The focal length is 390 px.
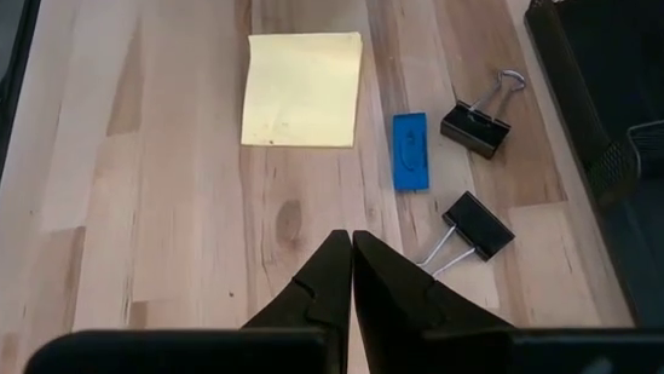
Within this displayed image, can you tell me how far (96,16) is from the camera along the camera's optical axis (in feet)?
1.13

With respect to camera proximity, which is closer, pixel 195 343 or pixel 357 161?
pixel 195 343

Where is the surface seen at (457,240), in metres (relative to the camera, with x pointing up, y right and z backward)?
(-0.028, 0.067, -0.214)

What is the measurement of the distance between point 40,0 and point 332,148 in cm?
35.5

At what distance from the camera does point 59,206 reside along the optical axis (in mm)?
287

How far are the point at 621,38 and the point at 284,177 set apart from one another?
21.0 centimetres

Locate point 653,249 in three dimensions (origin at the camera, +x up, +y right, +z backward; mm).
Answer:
(-30, 152, -191)

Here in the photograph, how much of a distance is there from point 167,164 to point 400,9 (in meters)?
0.20

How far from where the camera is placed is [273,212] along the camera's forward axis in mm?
245

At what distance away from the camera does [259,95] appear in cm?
26.6

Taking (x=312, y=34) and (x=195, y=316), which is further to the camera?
(x=312, y=34)

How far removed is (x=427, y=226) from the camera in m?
0.22

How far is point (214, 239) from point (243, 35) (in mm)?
156

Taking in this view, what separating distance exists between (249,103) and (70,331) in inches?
7.56

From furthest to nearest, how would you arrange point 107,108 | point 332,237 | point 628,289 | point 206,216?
point 107,108 → point 206,216 → point 628,289 → point 332,237

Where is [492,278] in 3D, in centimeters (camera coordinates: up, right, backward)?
(-4.7, 8.2, -20.5)

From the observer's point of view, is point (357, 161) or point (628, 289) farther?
point (357, 161)

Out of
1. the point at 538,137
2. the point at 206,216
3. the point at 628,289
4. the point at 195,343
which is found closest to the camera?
the point at 195,343

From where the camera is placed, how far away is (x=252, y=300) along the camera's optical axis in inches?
9.08

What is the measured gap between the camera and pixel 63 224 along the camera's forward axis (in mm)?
281

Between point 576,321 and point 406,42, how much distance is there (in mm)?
186

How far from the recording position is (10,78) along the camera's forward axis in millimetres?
345

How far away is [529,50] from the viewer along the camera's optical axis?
239 mm
